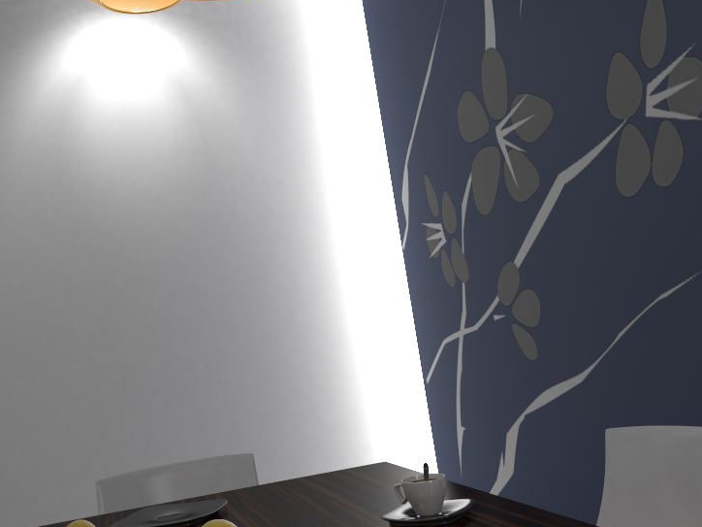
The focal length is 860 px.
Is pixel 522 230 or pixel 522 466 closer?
pixel 522 230

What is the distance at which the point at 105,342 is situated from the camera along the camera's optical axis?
450 centimetres

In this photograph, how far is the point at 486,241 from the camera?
3.76 m

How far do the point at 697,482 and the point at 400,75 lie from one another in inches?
113

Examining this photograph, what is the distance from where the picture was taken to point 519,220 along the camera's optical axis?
346 cm

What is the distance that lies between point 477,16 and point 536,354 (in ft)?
4.60

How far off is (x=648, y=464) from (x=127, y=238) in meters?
3.17

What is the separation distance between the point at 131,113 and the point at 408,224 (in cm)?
165

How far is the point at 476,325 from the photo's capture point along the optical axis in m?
3.96

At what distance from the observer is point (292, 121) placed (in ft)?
16.2

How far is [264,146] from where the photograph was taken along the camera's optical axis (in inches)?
192

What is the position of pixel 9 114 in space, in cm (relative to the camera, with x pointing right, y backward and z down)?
(-184, -450, -80)

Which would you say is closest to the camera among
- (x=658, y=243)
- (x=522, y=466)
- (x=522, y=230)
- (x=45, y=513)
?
(x=658, y=243)

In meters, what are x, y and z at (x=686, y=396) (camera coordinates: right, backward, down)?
(1.00, -2.65, 0.39)

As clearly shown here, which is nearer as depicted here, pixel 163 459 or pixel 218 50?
pixel 163 459

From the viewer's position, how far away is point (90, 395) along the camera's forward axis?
445cm

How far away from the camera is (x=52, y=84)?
4.58 m

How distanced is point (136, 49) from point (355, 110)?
1.31 metres

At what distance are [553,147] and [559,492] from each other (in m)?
1.34

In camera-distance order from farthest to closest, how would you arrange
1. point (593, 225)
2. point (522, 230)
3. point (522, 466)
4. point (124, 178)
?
point (124, 178), point (522, 466), point (522, 230), point (593, 225)

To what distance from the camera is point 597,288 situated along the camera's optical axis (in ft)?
9.87

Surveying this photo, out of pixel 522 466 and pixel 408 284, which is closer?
pixel 522 466

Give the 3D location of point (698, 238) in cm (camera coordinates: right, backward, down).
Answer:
(99, -250, -7)
